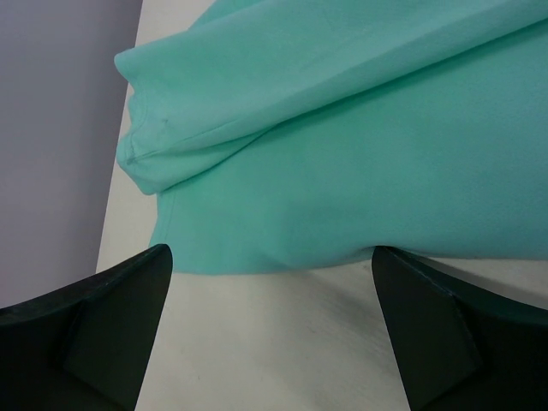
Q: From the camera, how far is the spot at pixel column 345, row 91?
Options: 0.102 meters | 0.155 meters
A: 0.155 meters
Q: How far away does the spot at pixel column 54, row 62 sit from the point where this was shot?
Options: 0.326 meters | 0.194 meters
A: 0.326 meters
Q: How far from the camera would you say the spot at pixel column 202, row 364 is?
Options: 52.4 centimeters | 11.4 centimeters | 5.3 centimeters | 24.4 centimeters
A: 24.4 centimeters
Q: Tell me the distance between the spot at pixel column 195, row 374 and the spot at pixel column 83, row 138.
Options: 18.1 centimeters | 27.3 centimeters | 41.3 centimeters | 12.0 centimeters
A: 27.3 centimeters
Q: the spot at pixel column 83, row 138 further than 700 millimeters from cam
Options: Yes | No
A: No
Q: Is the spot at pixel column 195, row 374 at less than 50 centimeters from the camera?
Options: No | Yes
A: Yes
